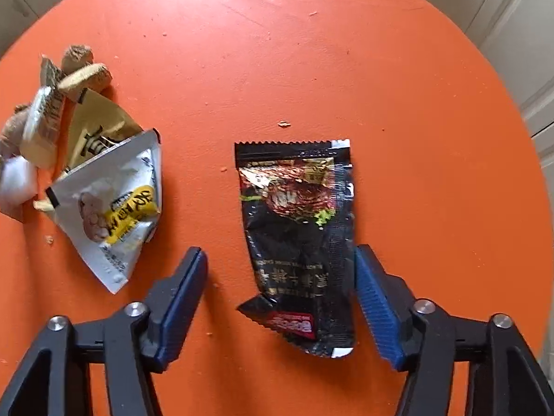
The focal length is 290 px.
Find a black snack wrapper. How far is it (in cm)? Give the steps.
Pixel: (297, 187)
Opposite edges: (248, 250), (353, 248)
Span in the image = √((353 - 248)² + (250 - 248)²) = 105 px
Physical span ≈ 4.1 cm
Distance = focal length · physical span / span in the image = 290 · 4.1 / 105 = 11.3 cm
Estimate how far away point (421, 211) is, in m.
0.119
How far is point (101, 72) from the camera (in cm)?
14.0
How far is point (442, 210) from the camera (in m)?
0.118
